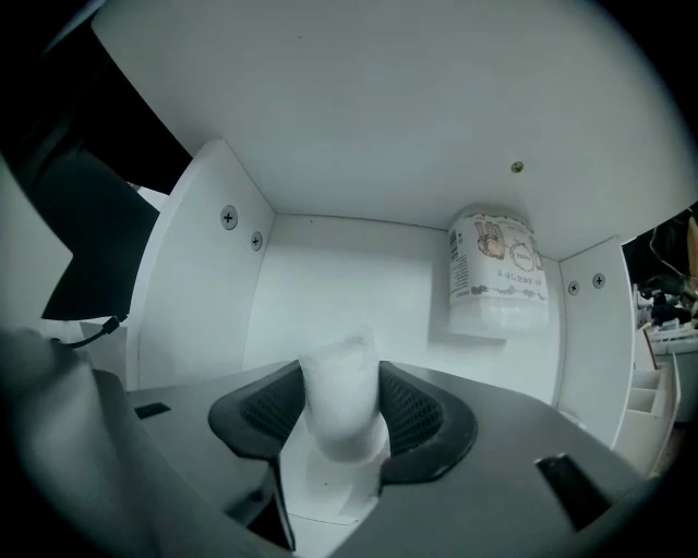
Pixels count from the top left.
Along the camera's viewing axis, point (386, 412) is 3 inches out.
